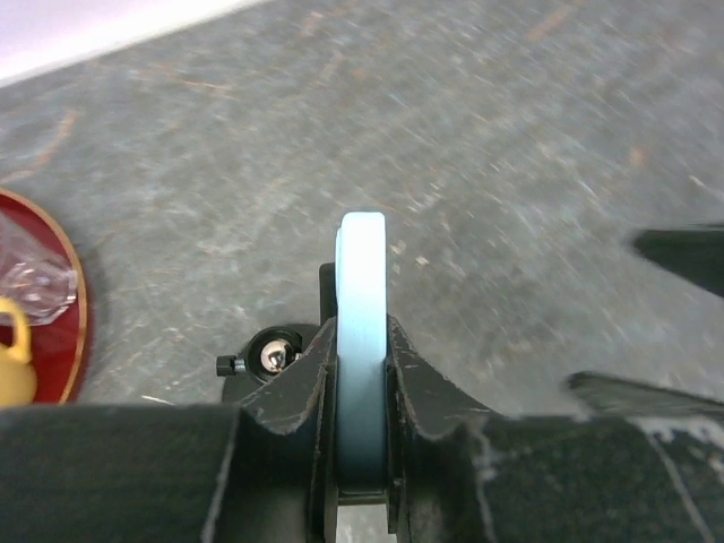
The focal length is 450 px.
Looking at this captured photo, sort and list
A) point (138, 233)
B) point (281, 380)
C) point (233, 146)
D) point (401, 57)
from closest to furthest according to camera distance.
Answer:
point (281, 380), point (138, 233), point (233, 146), point (401, 57)

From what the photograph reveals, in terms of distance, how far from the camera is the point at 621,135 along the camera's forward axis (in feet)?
1.39

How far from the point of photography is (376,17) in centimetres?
47.9

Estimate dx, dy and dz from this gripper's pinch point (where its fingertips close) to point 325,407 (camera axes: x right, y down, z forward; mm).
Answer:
(-7, 8, -61)

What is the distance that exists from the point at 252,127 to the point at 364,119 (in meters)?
0.11

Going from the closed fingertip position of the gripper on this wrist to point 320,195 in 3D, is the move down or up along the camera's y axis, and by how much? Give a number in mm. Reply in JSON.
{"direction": "up", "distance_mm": 91}

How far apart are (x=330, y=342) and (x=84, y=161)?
429 mm

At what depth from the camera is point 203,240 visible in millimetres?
399

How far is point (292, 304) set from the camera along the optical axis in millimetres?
378

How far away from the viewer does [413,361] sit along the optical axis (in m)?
0.10

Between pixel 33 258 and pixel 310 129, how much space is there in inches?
10.29

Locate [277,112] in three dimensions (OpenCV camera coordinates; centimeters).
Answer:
(-9.1, -16.0, 44.2)

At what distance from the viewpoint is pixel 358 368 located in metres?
0.10

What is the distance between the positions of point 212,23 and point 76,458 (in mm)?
556

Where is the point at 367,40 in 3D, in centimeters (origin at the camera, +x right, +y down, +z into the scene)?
(-0.2, -24.8, 46.9)

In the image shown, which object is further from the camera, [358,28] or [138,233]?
[358,28]

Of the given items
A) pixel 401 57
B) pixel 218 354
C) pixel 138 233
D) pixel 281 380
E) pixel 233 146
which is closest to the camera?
pixel 281 380

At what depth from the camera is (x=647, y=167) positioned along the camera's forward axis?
41.0 centimetres

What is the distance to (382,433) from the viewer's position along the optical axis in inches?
3.92

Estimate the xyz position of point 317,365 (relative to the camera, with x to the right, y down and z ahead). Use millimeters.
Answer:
(-12, 21, 102)

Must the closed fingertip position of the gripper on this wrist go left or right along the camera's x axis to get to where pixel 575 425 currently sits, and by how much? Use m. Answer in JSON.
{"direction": "right", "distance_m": 0.017}

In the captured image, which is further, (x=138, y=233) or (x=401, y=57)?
(x=401, y=57)

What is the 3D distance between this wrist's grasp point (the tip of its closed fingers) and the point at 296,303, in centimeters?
23.6

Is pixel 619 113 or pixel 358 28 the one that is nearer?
pixel 619 113

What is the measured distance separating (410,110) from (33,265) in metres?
0.36

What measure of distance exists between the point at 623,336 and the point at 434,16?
0.38 meters

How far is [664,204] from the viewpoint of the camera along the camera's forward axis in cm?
39.8
